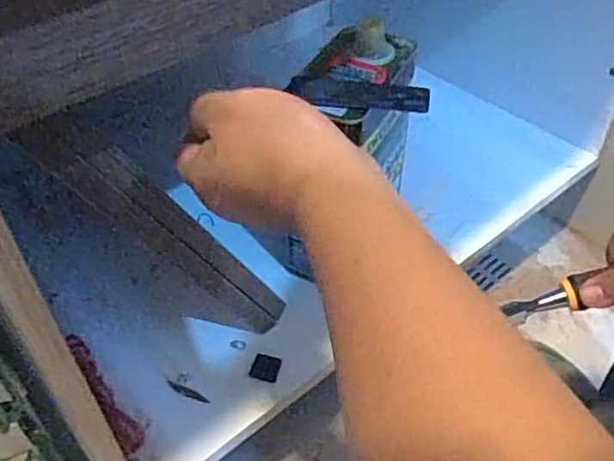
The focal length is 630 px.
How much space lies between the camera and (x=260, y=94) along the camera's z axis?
316 millimetres

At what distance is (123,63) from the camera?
32.1 centimetres

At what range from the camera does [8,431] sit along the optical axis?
1.703 ft

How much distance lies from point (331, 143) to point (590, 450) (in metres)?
0.17

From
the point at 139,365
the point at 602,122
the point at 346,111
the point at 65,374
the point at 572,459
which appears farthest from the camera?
the point at 602,122

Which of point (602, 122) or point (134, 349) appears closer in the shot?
point (134, 349)

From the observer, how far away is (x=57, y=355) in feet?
1.34

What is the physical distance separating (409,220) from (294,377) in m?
0.44

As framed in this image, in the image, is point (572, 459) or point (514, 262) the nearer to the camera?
point (572, 459)

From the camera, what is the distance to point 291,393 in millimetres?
672

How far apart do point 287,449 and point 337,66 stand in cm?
47.0

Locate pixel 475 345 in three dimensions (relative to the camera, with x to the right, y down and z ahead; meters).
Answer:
(0.060, 0.040, 0.223)

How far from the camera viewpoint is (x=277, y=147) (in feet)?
0.98

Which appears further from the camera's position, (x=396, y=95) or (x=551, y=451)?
(x=396, y=95)

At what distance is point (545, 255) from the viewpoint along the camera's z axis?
1030 millimetres

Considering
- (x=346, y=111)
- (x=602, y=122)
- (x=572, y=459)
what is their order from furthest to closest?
(x=602, y=122), (x=346, y=111), (x=572, y=459)

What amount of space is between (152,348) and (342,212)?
1.584 feet

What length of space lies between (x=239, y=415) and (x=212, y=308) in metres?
0.13

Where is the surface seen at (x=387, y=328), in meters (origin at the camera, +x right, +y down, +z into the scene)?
(0.029, 0.035, 0.226)

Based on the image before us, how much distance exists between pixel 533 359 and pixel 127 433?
19.28 inches

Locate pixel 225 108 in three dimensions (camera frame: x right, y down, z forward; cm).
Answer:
(-4.0, -6.1, 31.6)

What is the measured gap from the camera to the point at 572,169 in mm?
941

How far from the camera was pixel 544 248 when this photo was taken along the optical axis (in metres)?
1.04
